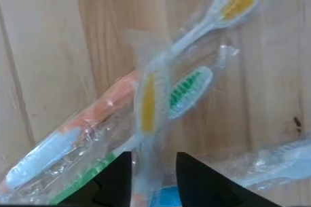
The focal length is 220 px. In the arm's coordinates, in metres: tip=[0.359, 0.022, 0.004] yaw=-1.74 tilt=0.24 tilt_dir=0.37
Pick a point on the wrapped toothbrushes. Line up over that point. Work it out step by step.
Wrapped toothbrushes: pixel (146, 116)
Going straight down, the gripper lands at: (155, 153)
Error right in the picture ≈ -0.005 m
Error up in the picture ≈ 0.021 m
Picture right, in the arm's axes = (cos(yaw), sin(yaw)) = (cos(-1.74), sin(-1.74)) = (-0.168, -0.986)
Picture up, in the arm's axes = (-sin(yaw), cos(yaw)) = (0.986, -0.168)
Move = error right × picture right + error up × picture up = -0.005 × (-0.168, -0.986) + 0.021 × (0.986, -0.168) = (0.022, 0.001) m
Target = tip + move = (0.359, 0.022) + (0.022, 0.001) = (0.381, 0.023) m
Length of the move = √(0.022² + 0.001²) = 0.022 m
Lined up already (within 0.02 m)? 0.022 ≥ 0.02, so no
